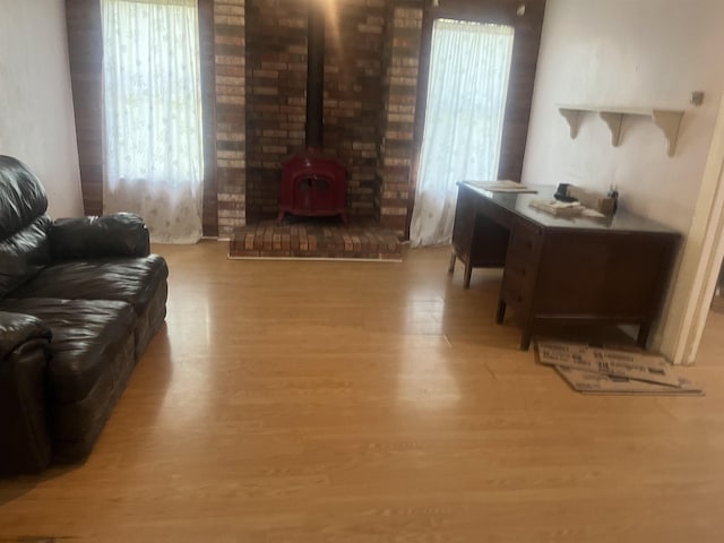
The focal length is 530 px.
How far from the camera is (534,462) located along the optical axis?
2.01 m

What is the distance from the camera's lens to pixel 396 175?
15.4 ft

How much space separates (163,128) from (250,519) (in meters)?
3.58

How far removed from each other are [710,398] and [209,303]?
277 cm

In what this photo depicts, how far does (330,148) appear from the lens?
490 centimetres

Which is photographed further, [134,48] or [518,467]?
[134,48]

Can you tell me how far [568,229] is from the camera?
2.69m

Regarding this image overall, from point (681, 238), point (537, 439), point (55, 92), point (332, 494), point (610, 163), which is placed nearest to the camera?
point (332, 494)

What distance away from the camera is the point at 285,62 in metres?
4.59

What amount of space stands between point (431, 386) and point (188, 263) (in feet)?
7.85

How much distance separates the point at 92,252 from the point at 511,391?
2258 millimetres

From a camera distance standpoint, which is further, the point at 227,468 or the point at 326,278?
the point at 326,278

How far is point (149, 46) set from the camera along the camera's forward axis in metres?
4.20

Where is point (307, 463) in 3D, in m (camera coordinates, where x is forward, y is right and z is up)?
(1.94, -0.20, -0.69)

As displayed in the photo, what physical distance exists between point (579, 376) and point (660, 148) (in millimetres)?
1331

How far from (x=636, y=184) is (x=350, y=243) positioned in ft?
7.05

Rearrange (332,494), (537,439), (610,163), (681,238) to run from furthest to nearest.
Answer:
1. (610,163)
2. (681,238)
3. (537,439)
4. (332,494)

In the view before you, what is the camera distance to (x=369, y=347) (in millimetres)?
2867

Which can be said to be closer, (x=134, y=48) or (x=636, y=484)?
(x=636, y=484)

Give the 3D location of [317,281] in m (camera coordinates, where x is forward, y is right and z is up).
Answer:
(3.88, -0.32, -0.07)

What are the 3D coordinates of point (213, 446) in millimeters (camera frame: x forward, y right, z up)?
(2002, -557, -655)

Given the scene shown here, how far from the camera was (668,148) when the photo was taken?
283 centimetres

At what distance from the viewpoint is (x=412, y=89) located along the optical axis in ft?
14.7
